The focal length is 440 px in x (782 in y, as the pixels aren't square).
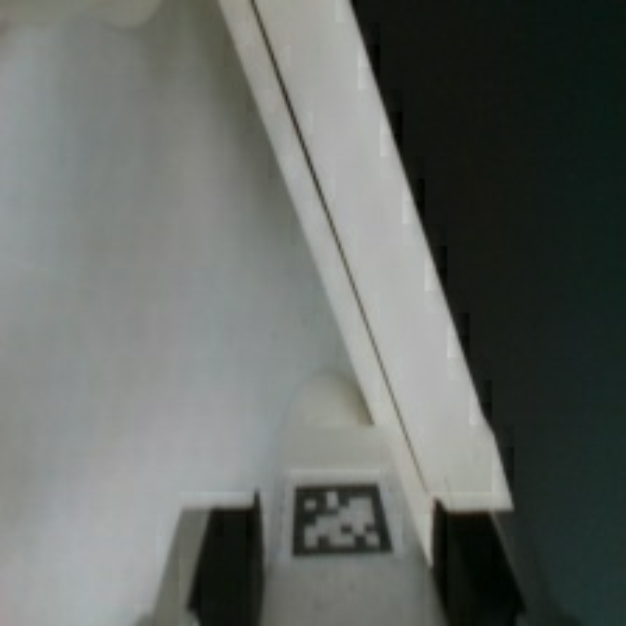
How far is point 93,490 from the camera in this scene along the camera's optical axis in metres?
0.158

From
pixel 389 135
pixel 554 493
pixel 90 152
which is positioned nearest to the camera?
pixel 389 135

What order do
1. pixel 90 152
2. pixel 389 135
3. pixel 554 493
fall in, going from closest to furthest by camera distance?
pixel 389 135
pixel 90 152
pixel 554 493

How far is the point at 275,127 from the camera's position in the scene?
11.7cm

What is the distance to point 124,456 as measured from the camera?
156mm

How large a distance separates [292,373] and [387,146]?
2.31 inches

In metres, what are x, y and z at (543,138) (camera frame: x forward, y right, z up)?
(0.148, 0.075, 0.032)

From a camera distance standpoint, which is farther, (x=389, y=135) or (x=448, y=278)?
(x=448, y=278)

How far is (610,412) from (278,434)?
0.122 m

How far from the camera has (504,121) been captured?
0.146m

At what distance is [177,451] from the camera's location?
6.18 inches

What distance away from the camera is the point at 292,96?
0.380 ft

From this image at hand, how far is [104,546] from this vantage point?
0.161m

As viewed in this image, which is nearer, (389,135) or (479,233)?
(389,135)

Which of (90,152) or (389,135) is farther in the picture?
(90,152)

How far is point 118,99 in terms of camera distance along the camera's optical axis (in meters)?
0.138

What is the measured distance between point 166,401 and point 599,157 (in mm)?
155

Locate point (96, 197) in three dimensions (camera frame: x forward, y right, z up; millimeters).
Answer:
(142, -71, 20)

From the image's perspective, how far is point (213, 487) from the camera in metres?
0.159

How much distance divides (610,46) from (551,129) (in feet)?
0.077

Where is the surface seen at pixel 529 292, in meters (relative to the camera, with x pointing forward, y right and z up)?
(0.155, 0.074, 0.003)

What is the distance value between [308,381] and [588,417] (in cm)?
10.3

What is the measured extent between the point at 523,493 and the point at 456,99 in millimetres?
86
